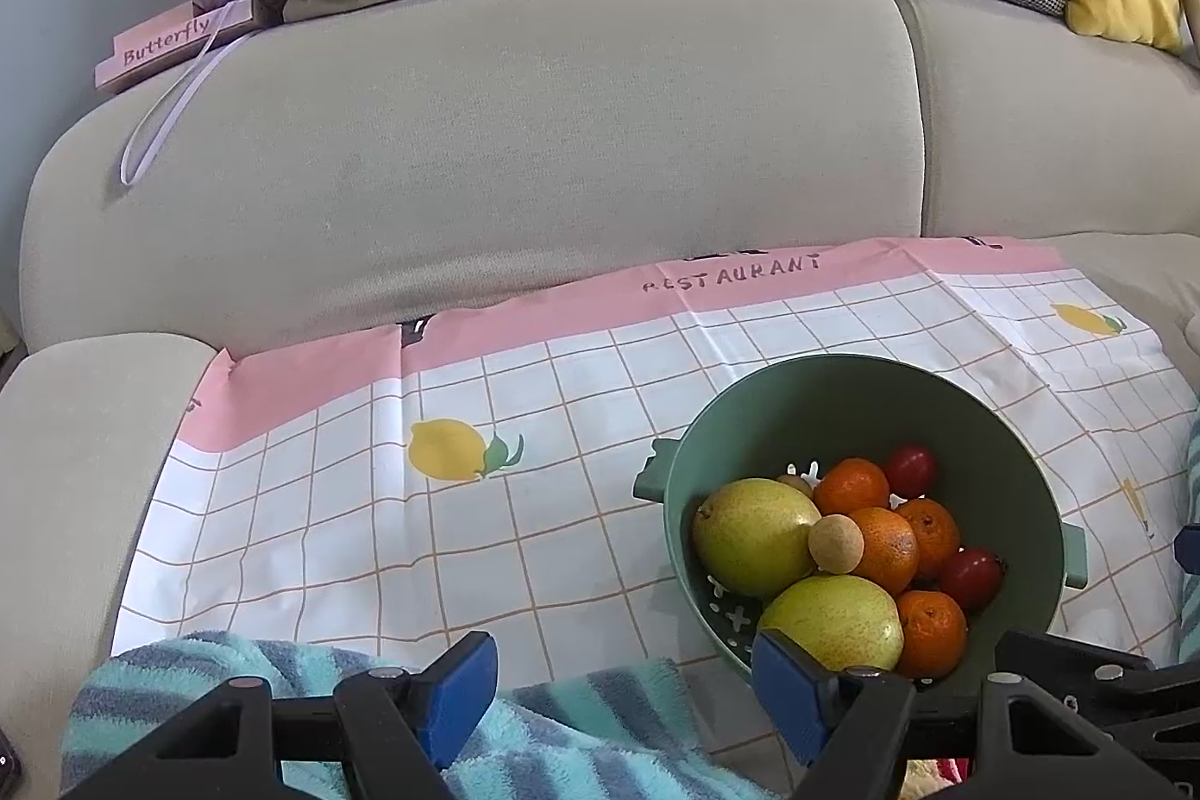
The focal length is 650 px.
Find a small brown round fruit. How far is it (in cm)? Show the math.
Pixel: (833, 542)
Edge pixels: (836, 514), (836, 574)
Span in pixels = 574 − 514 = 60 px
Actual span ≈ 2.7 cm
Depth = focal length × actual span ÷ span in pixels = 650 × 2.7 ÷ 60 = 29.3 cm
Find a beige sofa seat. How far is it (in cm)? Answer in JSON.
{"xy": [81, 492], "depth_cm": 35.3}
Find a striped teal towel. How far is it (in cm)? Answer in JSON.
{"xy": [608, 745], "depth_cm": 23.7}
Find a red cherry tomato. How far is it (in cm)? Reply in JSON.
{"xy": [910, 472], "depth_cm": 33.2}
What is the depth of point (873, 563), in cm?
28.9
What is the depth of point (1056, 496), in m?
0.344
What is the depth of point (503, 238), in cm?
52.8
